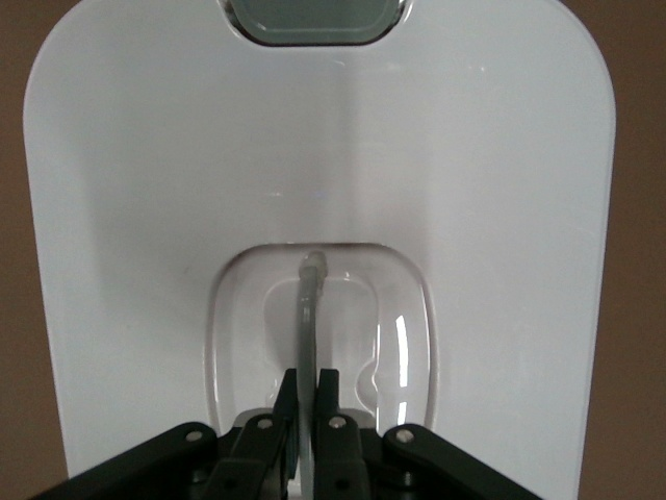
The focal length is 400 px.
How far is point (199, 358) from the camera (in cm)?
17.5
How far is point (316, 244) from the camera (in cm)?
16.8
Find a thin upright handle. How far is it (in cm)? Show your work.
Pixel: (308, 302)
Edges: (300, 475), (313, 252)
Apparent size = √((313 - 300)² + (475 - 252)²) = 223 px
Real size ≈ 8.2 cm
Depth = focal length · real size / apparent size = 400 · 8.2 / 223 = 14.7 cm
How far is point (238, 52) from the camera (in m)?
0.160
